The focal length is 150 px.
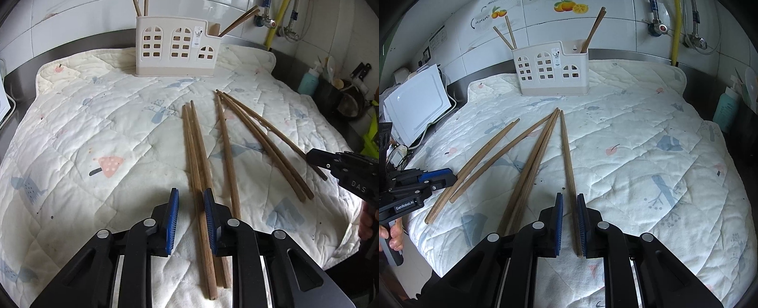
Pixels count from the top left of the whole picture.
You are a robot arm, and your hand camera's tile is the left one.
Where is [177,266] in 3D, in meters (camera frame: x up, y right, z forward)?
(-0.082, -0.009, 0.091)

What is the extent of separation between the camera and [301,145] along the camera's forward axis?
207 millimetres

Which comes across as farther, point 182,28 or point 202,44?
point 202,44

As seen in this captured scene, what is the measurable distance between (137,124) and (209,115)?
104mm

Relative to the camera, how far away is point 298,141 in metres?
0.212

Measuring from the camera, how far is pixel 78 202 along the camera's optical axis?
10.9cm

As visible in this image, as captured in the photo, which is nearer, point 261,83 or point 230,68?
point 261,83

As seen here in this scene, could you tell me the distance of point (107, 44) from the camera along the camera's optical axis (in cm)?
27.6

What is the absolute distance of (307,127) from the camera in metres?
0.252

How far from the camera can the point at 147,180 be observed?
138mm

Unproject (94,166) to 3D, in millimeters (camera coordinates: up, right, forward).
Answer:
(-13, -97, 137)

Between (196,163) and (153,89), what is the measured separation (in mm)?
181

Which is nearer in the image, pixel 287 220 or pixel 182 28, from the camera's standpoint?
pixel 287 220

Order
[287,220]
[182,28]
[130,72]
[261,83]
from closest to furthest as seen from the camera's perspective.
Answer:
1. [287,220]
2. [182,28]
3. [130,72]
4. [261,83]

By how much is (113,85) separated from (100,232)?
293 mm

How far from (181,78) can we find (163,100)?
0.111m

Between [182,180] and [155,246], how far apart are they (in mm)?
84

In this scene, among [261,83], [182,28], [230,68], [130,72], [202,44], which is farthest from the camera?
[230,68]

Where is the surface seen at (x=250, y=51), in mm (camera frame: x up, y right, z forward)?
(340, 203, 399)

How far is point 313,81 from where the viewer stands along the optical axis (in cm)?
37.7

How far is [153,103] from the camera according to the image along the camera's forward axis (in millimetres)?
226

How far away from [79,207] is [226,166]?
0.497 feet

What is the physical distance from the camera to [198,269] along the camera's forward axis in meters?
0.090
